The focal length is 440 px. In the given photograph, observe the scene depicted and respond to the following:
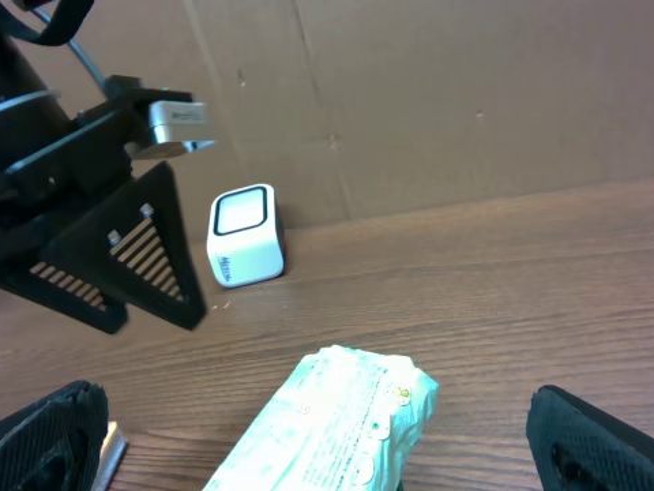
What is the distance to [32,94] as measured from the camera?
17.5 centimetres

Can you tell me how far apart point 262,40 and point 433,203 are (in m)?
0.314

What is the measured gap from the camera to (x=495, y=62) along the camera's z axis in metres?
0.513

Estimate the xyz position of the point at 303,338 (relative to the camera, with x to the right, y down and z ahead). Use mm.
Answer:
(-23, 90, 428)

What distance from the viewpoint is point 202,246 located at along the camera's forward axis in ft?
2.358

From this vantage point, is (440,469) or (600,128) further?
(600,128)

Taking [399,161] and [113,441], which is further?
[399,161]

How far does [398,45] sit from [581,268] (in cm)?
32.2

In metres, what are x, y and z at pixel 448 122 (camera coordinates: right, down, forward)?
(0.154, -0.156, 0.559)

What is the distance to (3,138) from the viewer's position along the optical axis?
16.5 centimetres

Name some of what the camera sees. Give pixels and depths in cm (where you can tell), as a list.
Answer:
- cardboard wall (502, 94): 52.9 cm
- packet (323, 450)

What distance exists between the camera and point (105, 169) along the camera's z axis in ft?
0.576

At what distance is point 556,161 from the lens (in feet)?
1.806

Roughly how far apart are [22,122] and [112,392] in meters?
0.337

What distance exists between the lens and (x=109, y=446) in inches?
13.60

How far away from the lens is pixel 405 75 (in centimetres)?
54.4

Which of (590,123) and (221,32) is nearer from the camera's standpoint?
(590,123)

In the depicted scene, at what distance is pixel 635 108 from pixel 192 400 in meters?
0.565
